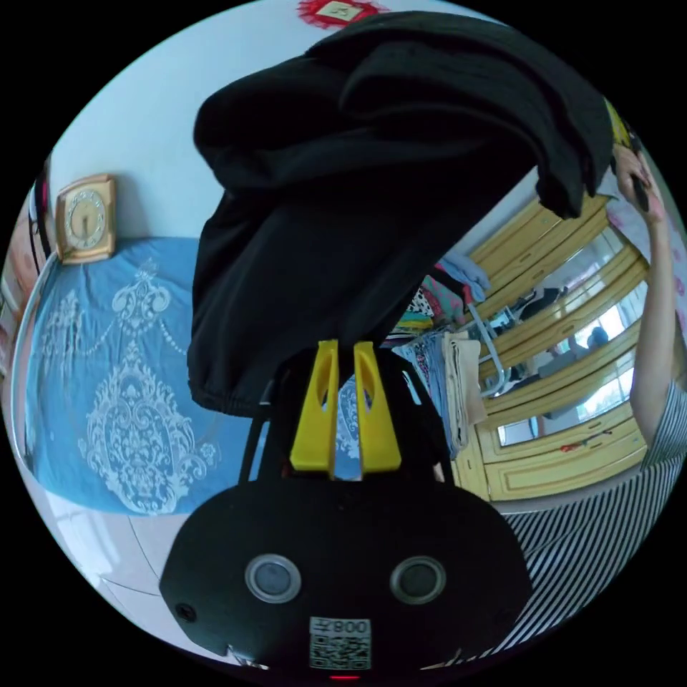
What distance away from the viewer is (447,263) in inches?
59.03

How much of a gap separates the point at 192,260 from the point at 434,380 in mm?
1499

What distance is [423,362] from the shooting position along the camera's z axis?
2.992ft

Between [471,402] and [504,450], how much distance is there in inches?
64.71

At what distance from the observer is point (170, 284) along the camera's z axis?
2.678ft

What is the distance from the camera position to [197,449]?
2.003 feet

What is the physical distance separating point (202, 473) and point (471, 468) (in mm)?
2672

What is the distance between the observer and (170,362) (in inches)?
27.45

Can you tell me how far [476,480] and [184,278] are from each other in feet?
10.929

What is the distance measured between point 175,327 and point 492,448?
294.4 centimetres

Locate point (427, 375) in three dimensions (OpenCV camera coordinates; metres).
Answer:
(0.376, 0.124, 0.885)

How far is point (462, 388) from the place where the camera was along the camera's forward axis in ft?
2.598

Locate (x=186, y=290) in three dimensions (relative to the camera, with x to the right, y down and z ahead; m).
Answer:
(-0.866, -0.311, 0.858)

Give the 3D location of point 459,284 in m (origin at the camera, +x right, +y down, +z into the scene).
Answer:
(0.988, -0.557, 1.543)

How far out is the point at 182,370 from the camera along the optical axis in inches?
28.18

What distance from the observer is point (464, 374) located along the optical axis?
80.3 centimetres

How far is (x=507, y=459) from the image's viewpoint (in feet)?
5.176

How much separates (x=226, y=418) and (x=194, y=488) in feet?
1.083
